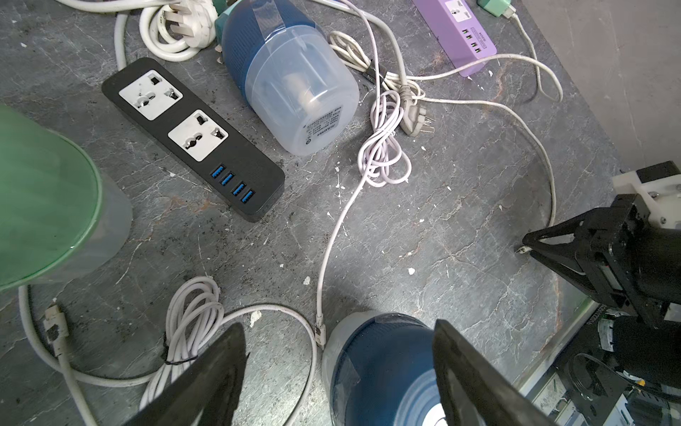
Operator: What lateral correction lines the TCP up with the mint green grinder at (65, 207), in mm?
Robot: 146 mm left
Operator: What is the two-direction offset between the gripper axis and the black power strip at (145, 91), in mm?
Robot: 161 mm left, then 77 mm up
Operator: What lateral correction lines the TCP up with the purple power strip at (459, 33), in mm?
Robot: 166 mm right
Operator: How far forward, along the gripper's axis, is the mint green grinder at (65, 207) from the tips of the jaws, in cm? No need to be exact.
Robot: 5 cm
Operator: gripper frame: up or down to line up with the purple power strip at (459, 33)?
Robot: up
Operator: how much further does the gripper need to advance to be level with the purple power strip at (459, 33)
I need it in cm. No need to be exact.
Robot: 33 cm
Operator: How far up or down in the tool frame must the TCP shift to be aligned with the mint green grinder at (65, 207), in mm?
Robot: 29 mm up
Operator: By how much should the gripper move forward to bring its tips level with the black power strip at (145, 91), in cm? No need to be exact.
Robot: 15 cm
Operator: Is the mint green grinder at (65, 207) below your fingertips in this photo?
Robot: no
